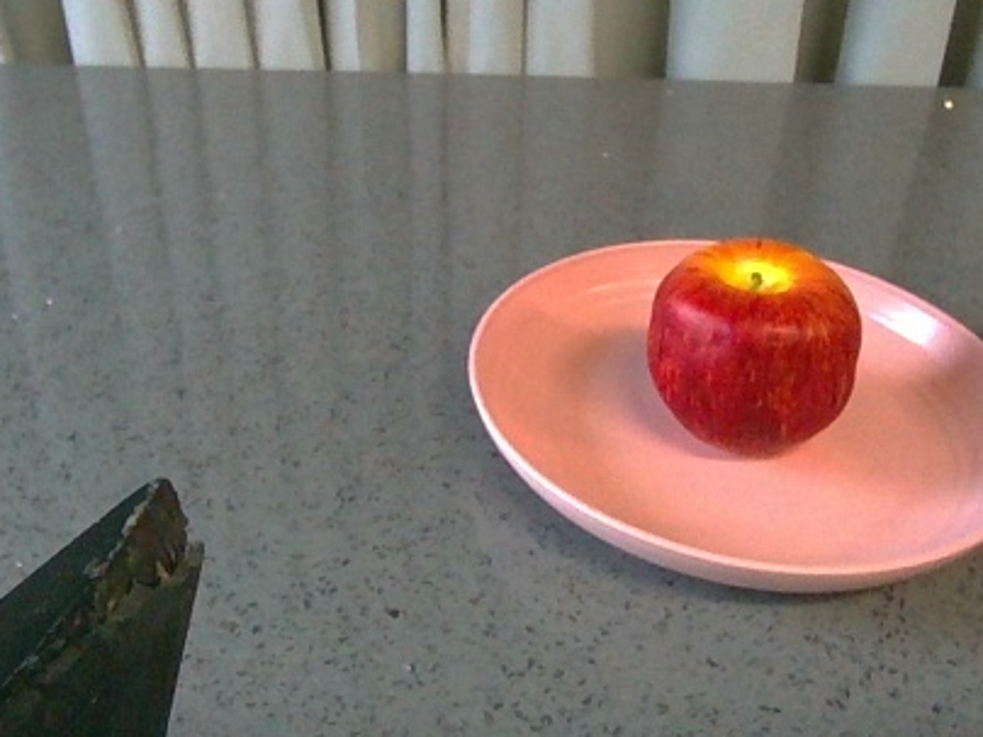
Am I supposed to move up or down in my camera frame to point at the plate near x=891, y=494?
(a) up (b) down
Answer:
(b)
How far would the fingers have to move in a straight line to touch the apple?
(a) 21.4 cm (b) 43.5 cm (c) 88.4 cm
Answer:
(a)
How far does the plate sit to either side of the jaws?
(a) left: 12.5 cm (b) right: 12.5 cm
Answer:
(b)
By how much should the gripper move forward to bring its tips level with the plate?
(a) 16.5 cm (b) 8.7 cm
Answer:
(a)
